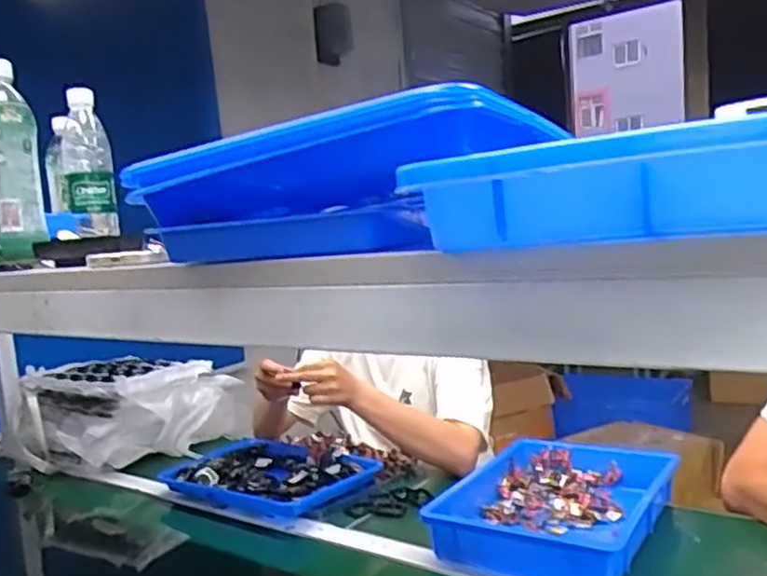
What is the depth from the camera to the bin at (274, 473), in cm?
118.6
